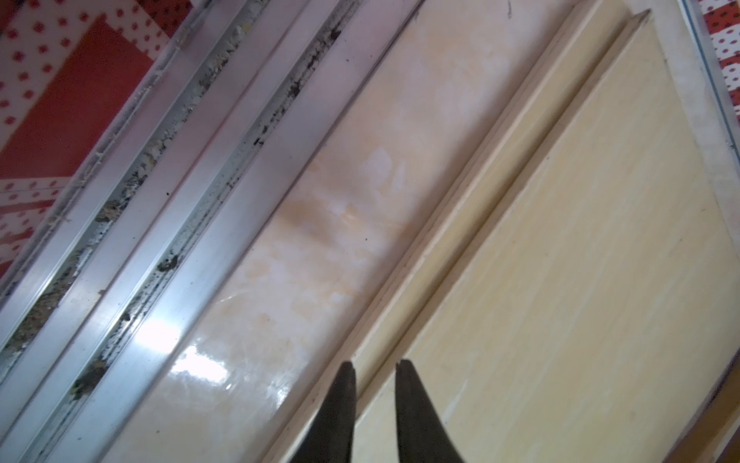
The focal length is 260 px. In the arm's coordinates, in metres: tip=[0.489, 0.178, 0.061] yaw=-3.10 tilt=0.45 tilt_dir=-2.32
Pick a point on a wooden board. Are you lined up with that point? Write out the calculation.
Wooden board: at (587, 34)
Going straight down, the gripper lands at: (346, 319)
Gap right in the picture ~ 0.139 m
Gap up in the picture ~ 0.143 m
Picture right, in the arm's axes = (cos(yaw), sin(yaw)) = (cos(-3.10), sin(-3.10)) = (-0.999, -0.042)
Picture up, in the arm's axes = (-sin(yaw), cos(yaw)) = (0.042, -0.999)
Move = gap right * picture right + gap up * picture up = 0.139 * (-0.999, -0.042) + 0.143 * (0.042, -0.999) = (-0.133, -0.149) m
Target = tip + move = (0.489, 0.178) + (-0.133, -0.149) = (0.356, 0.029) m
Length of the move = sqrt((-0.133)**2 + (-0.149)**2) = 0.200 m
Lined up (within 0.02 m)? 0.200 >= 0.02, so no
